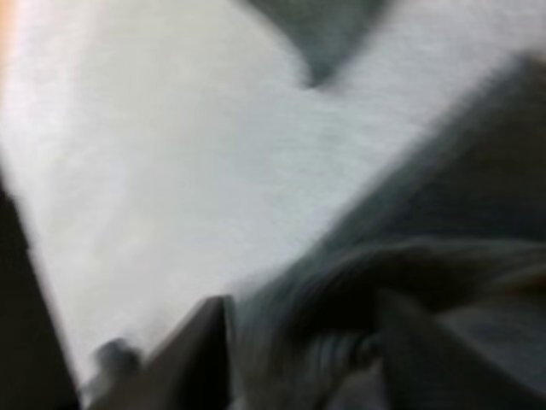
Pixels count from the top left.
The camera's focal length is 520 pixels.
1. Pixel (146, 173) nearer to the lens than pixel (89, 251)?
yes
2. What is the true 3D distance from pixel (146, 173) to pixel (66, 236)? No need to be exact.
9 inches
3. Who is nearer to the camera, pixel (152, 184) or pixel (66, 236)?
pixel (152, 184)
4. I want to know how far pixel (454, 267) is from the camera. No need to be exact.
5 inches
5. From the camera, how far is pixel (146, 90)? No need to be exact.
14 inches
